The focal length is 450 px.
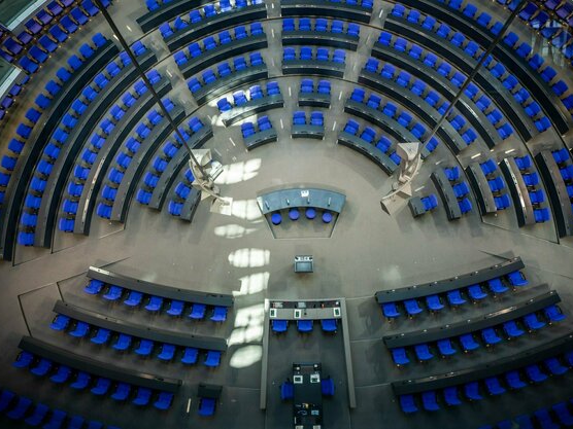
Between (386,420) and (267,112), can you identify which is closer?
(386,420)

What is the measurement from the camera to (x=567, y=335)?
18.0m

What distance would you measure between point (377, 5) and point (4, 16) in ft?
51.3

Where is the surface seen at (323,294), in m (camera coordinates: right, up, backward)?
(1.54, -3.37, -19.05)

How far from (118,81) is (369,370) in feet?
53.9

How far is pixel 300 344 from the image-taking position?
18496 millimetres

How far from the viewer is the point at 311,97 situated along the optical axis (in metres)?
20.6

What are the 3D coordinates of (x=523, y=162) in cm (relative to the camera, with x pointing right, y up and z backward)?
(1013, 225, -1939)

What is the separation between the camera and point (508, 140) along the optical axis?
19.9m

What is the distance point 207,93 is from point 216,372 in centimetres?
1215

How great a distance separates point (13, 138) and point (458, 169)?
1951cm

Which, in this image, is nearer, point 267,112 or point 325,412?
point 325,412

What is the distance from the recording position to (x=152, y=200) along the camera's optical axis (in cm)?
1978

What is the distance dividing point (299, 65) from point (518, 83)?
9568 mm

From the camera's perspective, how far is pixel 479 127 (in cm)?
1971

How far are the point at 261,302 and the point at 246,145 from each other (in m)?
6.98

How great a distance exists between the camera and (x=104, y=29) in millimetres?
20834

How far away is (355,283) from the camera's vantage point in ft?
62.7

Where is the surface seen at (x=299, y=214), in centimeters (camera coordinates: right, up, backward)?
(57, 0, -1987)

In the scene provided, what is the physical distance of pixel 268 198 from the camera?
19679 millimetres
